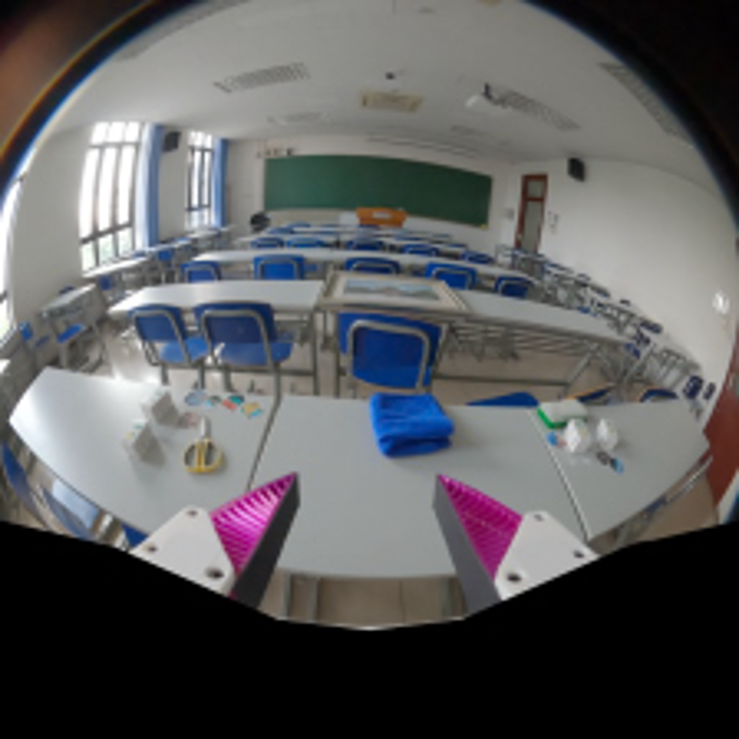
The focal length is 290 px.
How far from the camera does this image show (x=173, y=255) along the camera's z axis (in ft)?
10.31

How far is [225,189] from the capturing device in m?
5.51

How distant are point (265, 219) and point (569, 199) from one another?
622.9 cm

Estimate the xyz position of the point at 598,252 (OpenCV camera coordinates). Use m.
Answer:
(3.755, -1.905, 3.270)

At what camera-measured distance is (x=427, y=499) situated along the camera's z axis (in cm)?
44.1

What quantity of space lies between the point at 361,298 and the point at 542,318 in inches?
37.71

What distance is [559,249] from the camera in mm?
4452

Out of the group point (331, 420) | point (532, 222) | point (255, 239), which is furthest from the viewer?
point (532, 222)

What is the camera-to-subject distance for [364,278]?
1477mm

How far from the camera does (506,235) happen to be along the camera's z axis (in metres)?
6.51

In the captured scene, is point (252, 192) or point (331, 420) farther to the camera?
point (252, 192)

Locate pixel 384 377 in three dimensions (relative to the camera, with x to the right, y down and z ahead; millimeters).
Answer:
(63, 40, 1262)

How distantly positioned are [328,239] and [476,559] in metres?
3.13

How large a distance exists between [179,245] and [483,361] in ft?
13.70

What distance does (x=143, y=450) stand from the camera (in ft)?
1.42

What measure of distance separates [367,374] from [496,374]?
150.4 cm

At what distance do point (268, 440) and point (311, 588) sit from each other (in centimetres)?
79.3

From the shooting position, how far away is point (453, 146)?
5.30 m

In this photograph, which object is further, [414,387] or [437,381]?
[437,381]

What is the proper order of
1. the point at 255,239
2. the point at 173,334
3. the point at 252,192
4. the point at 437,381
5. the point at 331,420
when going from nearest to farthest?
the point at 331,420 < the point at 173,334 < the point at 437,381 < the point at 255,239 < the point at 252,192

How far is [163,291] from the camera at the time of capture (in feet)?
4.26

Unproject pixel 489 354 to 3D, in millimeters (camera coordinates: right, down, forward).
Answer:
(1149, -133, 2605)

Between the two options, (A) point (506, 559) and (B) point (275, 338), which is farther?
(B) point (275, 338)
